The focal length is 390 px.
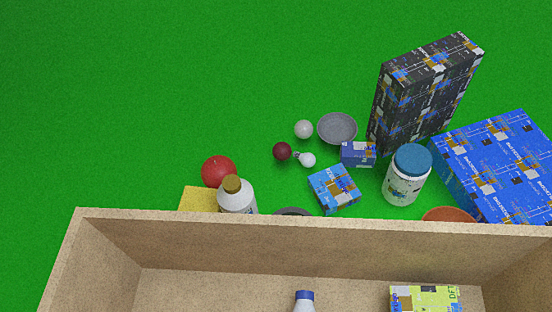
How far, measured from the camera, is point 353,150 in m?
0.747

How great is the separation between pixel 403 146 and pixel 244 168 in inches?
12.32

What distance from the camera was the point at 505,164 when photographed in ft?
2.276

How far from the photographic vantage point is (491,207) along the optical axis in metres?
0.650

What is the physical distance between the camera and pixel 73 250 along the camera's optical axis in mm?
482

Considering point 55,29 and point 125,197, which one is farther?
point 55,29

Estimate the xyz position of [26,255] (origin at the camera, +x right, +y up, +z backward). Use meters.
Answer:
(-0.454, -0.183, -0.711)

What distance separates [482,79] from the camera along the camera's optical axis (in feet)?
2.872

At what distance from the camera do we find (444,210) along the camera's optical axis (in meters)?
0.685

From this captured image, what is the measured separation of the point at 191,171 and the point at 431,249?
477mm

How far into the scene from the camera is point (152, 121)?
2.844 feet

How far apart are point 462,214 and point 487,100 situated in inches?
12.08

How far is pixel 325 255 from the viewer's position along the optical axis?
559 mm

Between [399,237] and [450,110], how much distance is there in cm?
37.7

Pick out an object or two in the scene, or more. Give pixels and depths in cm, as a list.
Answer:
- box (421, 92): 64.3 cm

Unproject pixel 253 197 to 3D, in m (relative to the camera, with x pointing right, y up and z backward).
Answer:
(-0.037, -0.071, -0.654)
